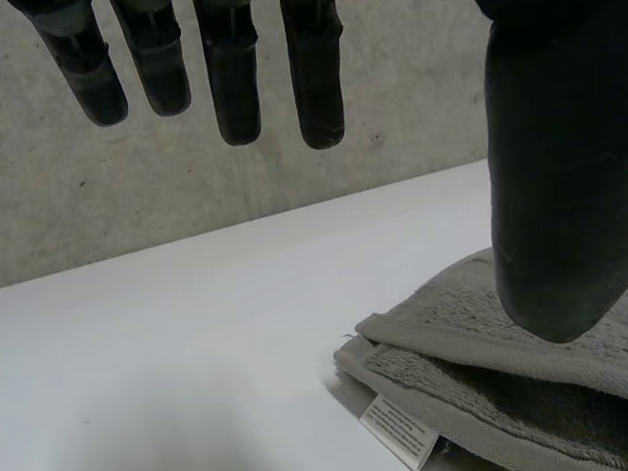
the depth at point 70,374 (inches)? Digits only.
13.3
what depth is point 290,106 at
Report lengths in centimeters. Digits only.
70.3
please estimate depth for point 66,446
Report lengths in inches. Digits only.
10.2
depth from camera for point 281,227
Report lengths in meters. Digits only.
0.651
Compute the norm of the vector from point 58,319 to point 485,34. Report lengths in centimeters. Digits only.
75.3
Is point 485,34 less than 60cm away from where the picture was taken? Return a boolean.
false
